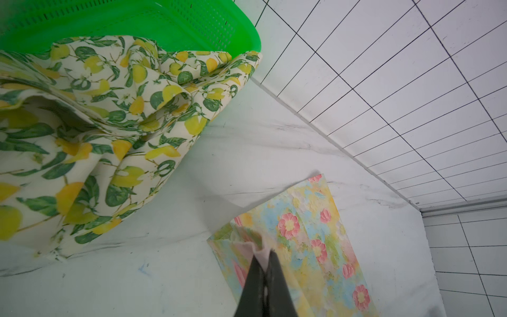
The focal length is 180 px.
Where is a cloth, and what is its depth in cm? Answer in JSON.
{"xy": [109, 105], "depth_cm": 18.3}
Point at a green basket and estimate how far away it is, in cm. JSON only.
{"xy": [198, 24], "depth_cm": 35.5}
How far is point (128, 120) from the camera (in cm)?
18.0
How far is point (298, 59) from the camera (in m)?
0.421
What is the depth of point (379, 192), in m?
0.562
